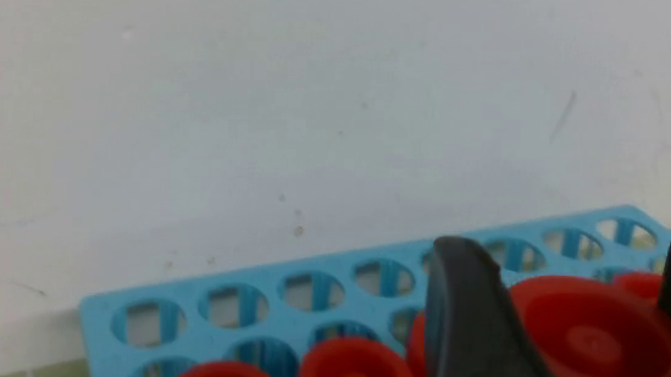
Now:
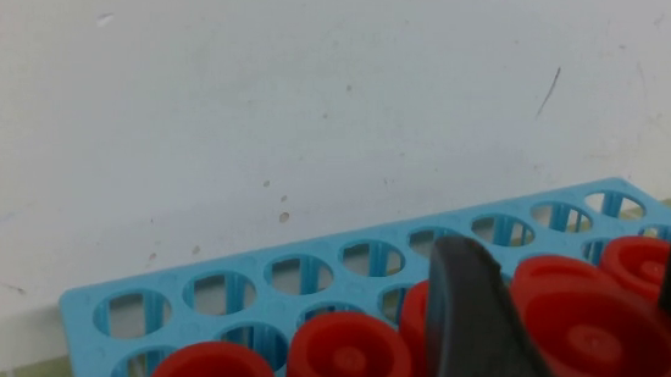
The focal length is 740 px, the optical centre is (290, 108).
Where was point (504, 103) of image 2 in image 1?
[519, 127]
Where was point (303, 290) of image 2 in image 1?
[314, 307]
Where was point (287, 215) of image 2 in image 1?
[301, 229]
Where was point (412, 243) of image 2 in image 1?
[423, 263]
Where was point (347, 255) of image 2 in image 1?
[358, 273]
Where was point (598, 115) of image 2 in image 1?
[613, 141]
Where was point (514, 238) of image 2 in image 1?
[524, 262]
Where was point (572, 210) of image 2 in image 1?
[584, 236]
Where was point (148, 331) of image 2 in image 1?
[163, 340]
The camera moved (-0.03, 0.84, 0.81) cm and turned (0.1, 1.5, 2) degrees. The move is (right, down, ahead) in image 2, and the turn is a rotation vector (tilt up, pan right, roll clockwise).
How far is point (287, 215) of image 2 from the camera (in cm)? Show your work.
In image 1: (301, 229)
Lens distortion: small
Without the rotation = (301, 229) rotated by (-0.1, -1.5, -2) degrees = (286, 230)
Shift in y = 230 - 215 = 15 px
Pixels from centre = 230 - 108 = 122 px
Depth = (focal length * move down - pixels from centre * move ahead) / shift = (740 * 0.84 - 122 * 0.81) / 15 = (621.6 - 98.82) / 15 = 522.78 / 15 = 34.9 cm
